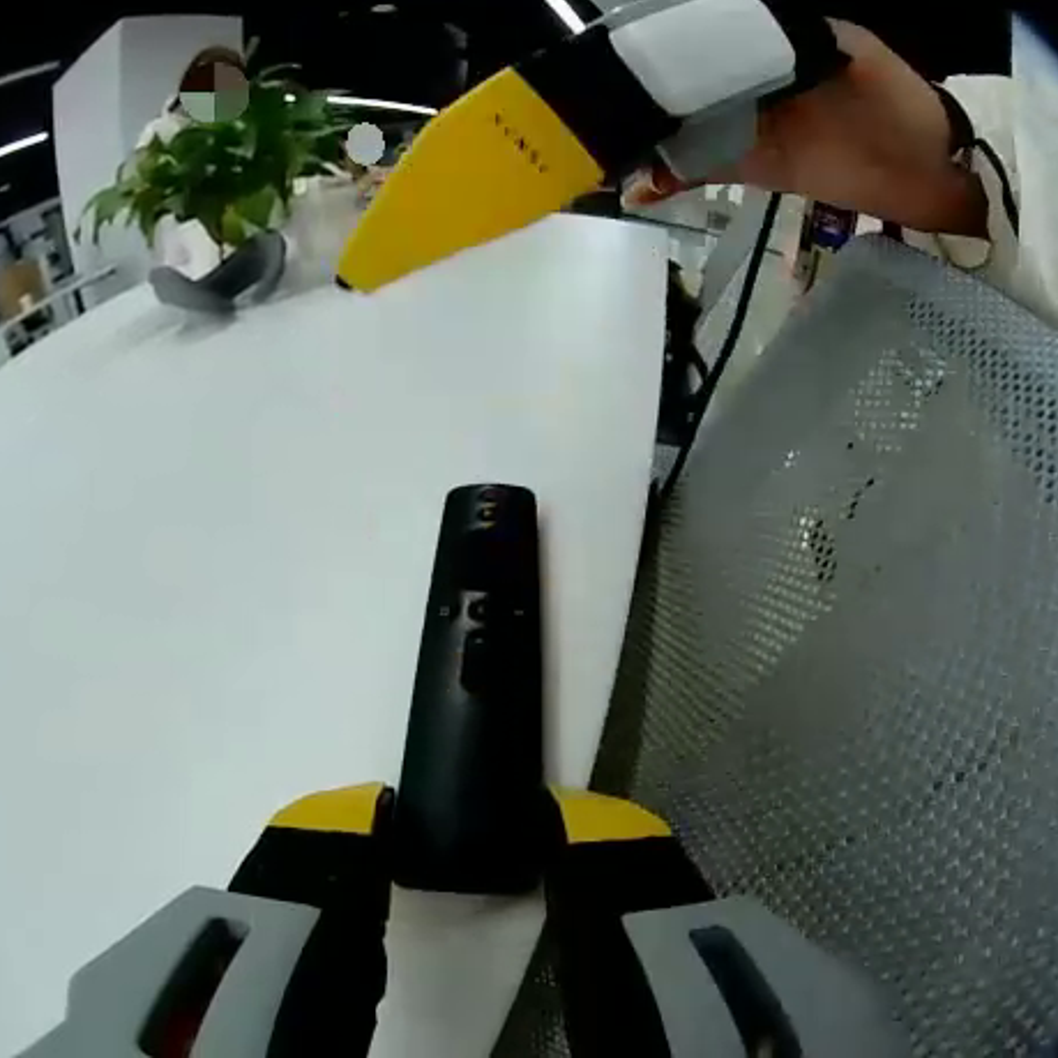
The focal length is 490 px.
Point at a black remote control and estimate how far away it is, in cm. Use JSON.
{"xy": [473, 787], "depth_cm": 10.9}
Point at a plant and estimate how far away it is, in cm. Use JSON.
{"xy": [222, 176], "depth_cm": 39.7}
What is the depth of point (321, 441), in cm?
25.8
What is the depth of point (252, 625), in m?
0.169
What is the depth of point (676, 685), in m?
0.151
